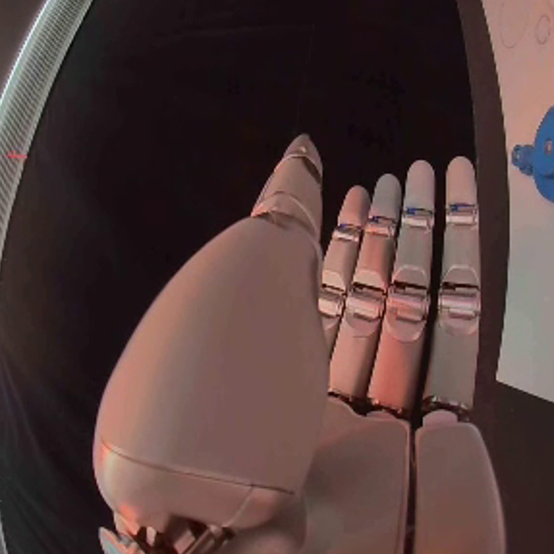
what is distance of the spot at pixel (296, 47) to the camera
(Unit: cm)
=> 62.3 centimeters.
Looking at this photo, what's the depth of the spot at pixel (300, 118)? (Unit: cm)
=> The spot at pixel (300, 118) sits about 60.5 centimeters away.
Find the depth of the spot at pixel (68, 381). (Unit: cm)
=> About 67.3 centimeters.
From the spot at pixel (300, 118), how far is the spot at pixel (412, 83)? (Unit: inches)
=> Roughly 12.0 inches.
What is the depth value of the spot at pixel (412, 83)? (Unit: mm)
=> Roughly 549 millimeters from the viewpoint.
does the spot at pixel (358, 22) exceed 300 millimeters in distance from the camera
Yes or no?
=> yes
